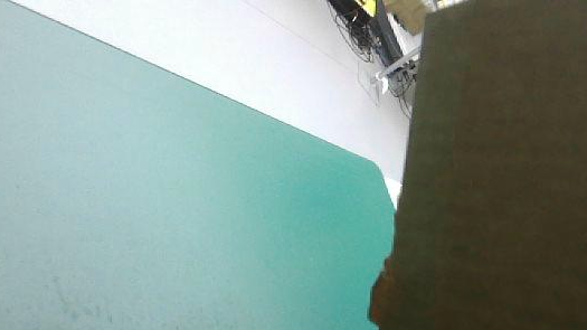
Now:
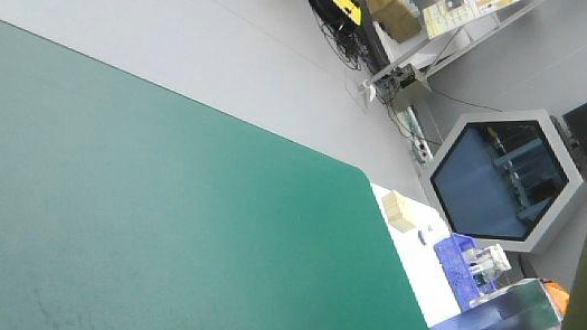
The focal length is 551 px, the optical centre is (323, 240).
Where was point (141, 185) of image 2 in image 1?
[159, 175]
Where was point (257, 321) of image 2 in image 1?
[271, 314]
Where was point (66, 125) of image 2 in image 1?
[86, 114]
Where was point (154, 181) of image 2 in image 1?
[172, 172]
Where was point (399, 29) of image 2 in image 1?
[413, 21]
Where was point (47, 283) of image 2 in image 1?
[67, 272]
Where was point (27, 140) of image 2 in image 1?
[47, 128]
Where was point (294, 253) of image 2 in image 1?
[308, 246]
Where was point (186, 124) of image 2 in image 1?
[203, 115]
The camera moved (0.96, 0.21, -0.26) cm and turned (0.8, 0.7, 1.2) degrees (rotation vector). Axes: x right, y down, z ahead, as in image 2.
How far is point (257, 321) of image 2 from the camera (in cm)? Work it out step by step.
Match in image 1: (271, 314)
Lens distortion: small
Without the rotation = (271, 314) rotated by (-0.8, -0.7, -1.2) degrees = (266, 323)
Parallax in x = 266 - 257 = 9 px, too small to triangulate
Depth ≈ 59.2 cm
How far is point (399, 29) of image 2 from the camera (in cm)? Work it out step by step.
Match in image 1: (413, 21)
Lens distortion: small
Without the rotation = (413, 21) rotated by (-0.8, -0.7, -1.2) degrees = (401, 29)
Parallax in x = 401 - 399 = 2 px, too small to triangulate
Depth ≈ 387.3 cm
